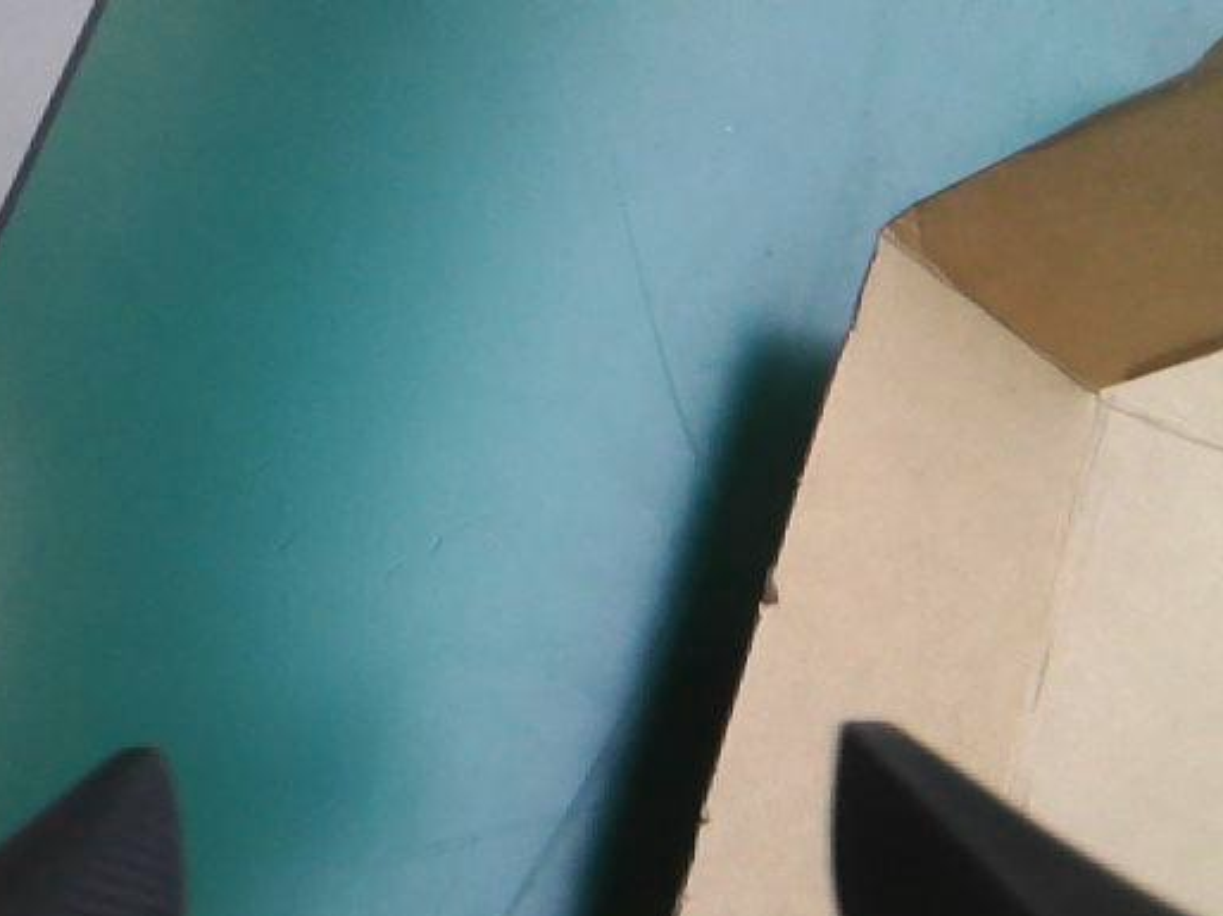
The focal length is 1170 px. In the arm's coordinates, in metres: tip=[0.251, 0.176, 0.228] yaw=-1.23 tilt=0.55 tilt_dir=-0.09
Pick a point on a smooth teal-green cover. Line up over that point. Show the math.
Smooth teal-green cover: at (377, 310)
Where the gripper would land: (334, 744)
Offset right in the picture ~ 0.012 m
Offset up in the picture ~ 0.103 m
Picture right, in the arm's axes = (cos(yaw), sin(yaw)) = (cos(-1.23), sin(-1.23)) = (0.334, -0.942)
Picture up, in the arm's axes = (-sin(yaw), cos(yaw)) = (0.942, 0.334)
Move = offset right * picture right + offset up * picture up = 0.012 * (0.334, -0.942) + 0.103 * (0.942, 0.334) = (0.101, 0.023) m
Goal = tip + move = (0.251, 0.176) + (0.101, 0.023) = (0.352, 0.199) m
Length of the move = sqrt(0.101**2 + 0.023**2) = 0.104 m
Already lined up (within 0.02 m)? 0.104 >= 0.02, so no
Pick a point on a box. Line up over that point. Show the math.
Box: at (1021, 560)
Where the gripper would land: (334, 744)
Offset right in the picture ~ 0.183 m
Offset up in the picture ~ 0.041 m
Picture right, in the arm's axes = (cos(yaw), sin(yaw)) = (cos(-1.23), sin(-1.23)) = (0.334, -0.942)
Picture up, in the arm's axes = (-sin(yaw), cos(yaw)) = (0.942, 0.334)
Move = offset right * picture right + offset up * picture up = 0.183 * (0.334, -0.942) + 0.041 * (0.942, 0.334) = (0.100, -0.159) m
Goal = tip + move = (0.251, 0.176) + (0.100, -0.159) = (0.351, 0.017) m
Length of the move = sqrt(0.100**2 + (-0.159)**2) = 0.188 m
Already lined up (within 0.02 m)? 0.188 >= 0.02, so no
